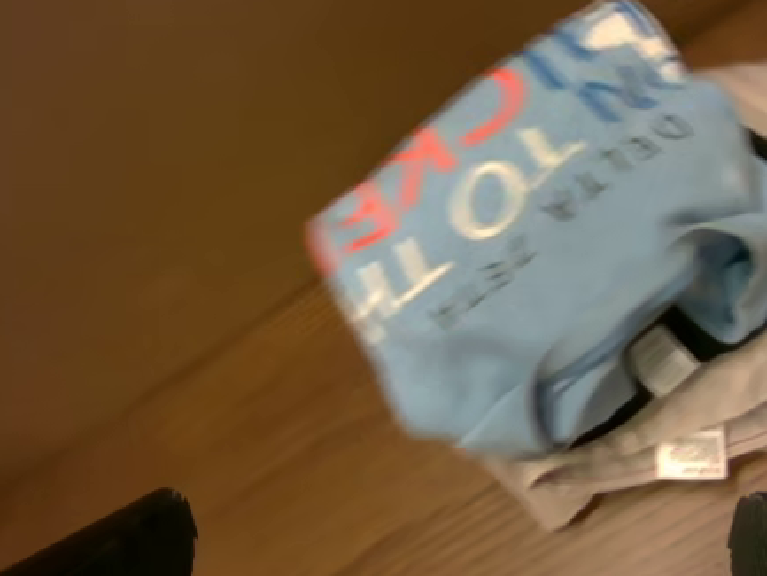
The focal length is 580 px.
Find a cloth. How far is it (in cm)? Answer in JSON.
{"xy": [569, 210], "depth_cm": 25.5}
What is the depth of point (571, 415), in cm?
26.4
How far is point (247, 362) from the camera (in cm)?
56.4
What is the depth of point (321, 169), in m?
0.454
